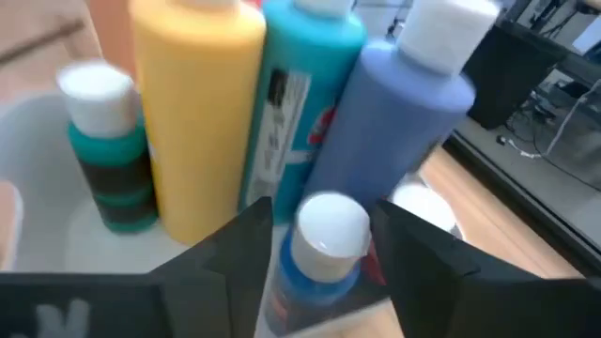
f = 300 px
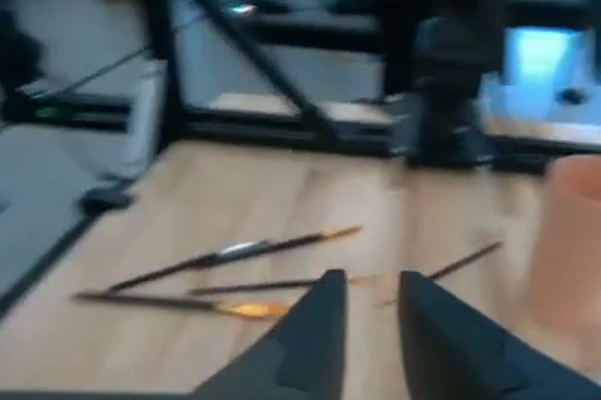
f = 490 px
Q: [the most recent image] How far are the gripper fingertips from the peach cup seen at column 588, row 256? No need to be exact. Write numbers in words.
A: thirty centimetres
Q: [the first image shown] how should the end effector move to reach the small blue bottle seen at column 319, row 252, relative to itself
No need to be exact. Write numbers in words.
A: left zero centimetres, down zero centimetres, back one centimetre
